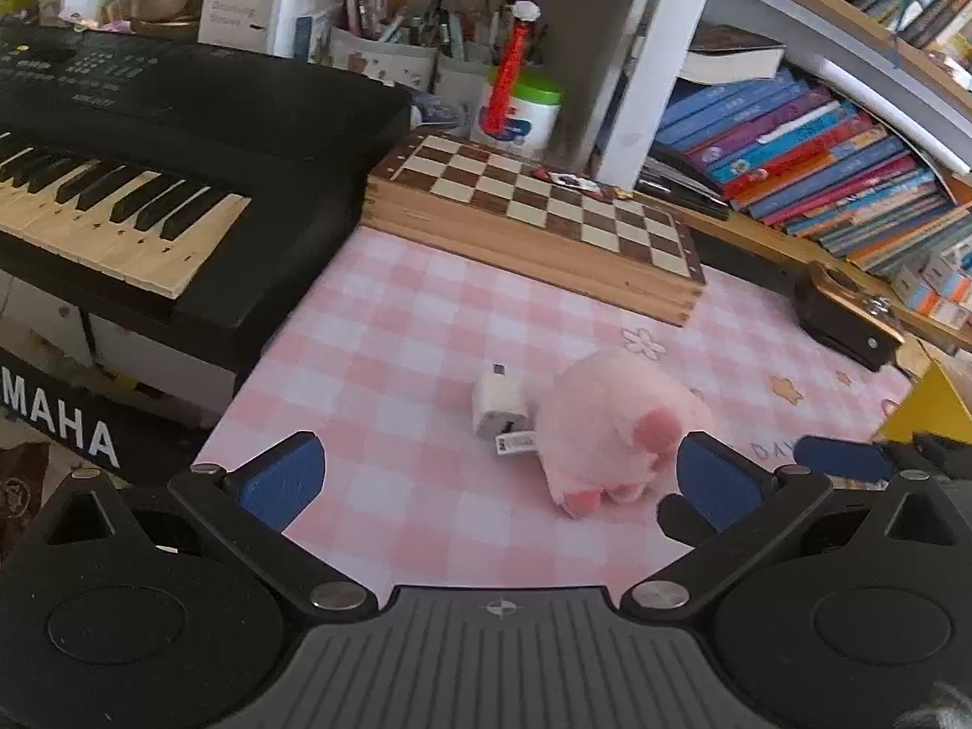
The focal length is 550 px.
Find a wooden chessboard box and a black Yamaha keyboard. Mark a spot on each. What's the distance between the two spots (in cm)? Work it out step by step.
Wooden chessboard box: pixel (446, 194), depth ~ 41.7 cm
Black Yamaha keyboard: pixel (173, 190), depth ~ 36.9 cm
Gap in the image plane ~ 21.4 cm
Depth gap = 41.7 - 36.9 = 4.8 cm
Straight-line distance = sqrt(gap in the image plane**2 + depth gap**2) = sqrt(21.4**2 + 4.8**2) = 21.9 cm
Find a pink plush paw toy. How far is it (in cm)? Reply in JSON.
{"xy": [614, 419], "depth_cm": 24.4}
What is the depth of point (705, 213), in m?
0.577
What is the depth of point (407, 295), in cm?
38.1
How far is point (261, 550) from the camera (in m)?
0.067
